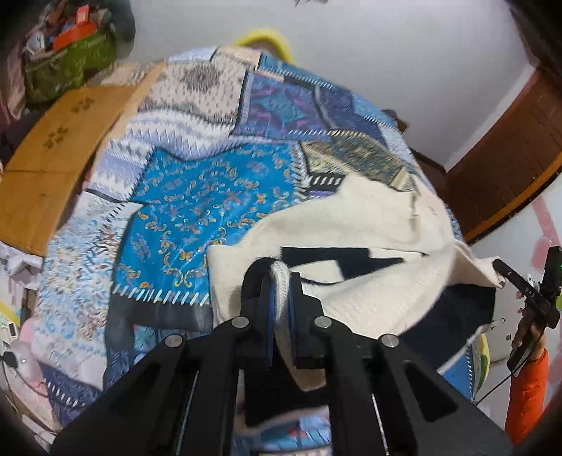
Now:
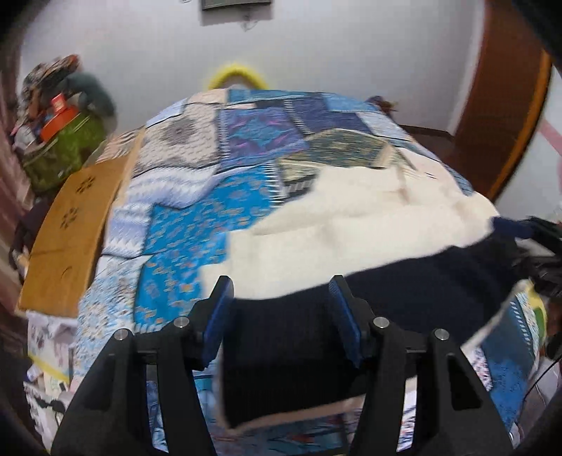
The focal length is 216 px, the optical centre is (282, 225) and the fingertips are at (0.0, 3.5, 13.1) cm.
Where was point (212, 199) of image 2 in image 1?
[222, 161]
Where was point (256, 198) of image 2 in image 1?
[278, 178]
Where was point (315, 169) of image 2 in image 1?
[339, 169]
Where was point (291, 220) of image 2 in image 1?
[315, 219]
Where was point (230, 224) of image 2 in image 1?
[246, 197]
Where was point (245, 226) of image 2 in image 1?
[264, 205]
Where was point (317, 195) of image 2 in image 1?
[341, 200]
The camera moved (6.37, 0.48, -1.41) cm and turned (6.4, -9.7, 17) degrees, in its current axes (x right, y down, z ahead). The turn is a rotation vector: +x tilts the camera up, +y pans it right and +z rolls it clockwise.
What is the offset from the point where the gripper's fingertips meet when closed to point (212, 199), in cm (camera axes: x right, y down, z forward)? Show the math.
Same point in image 1: (222, 161)
Lens distortion: small
Corrected for the turn = (222, 161) rotated by (-6.4, 9.7, -17) degrees = (249, 202)
Parallax in x = 249 - 212 = 37 px
Pixels from centre = 249 - 282 = -33 px
Depth = (focal length * move right - pixels from centre * move ahead) / parallax = (216 * 6.37 - (-33) * (-1.41)) / 37 = (1375.92 - 46.53) / 37 = 1329.39 / 37 = 35.9 cm
Right of the camera: about -12.2 cm
Down from the camera: about -4.5 cm
From the fingertips = (right, down, depth) - fingertips = (-12.2, -4.5, 35.9) - (0.0, 3.5, 13.1) = (-12.2, -8.0, 22.8) cm
Is that point where the fingertips would close? no
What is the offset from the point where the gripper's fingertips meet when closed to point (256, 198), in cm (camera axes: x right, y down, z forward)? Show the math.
Same point in image 1: (278, 178)
Lens distortion: small
Corrected for the turn = (278, 178) rotated by (-6.4, 9.7, -17) degrees = (304, 200)
Parallax in x = 304 - 256 = 48 px
Pixels from centre = 304 - 282 = 22 px
Depth = (focal length * move right - pixels from centre * move ahead) / parallax = (216 * 6.37 - 22 * (-1.41)) / 48 = (1375.92 - (-31.02)) / 48 = 1406.94 / 48 = 29.3 cm
Right of the camera = (x - centre x) * depth / focal length = (256 - 282) * 29.3 / 216 = -3.5 cm
Down from the camera = (y - centre y) * depth / focal length = (198 - 225) * 29.3 / 216 = -3.7 cm
From the fingertips = (right, down, depth) - fingertips = (-3.5, -3.7, 29.3) - (0.0, 3.5, 13.1) = (-3.5, -7.2, 16.2) cm
Is that point where the fingertips would close? no
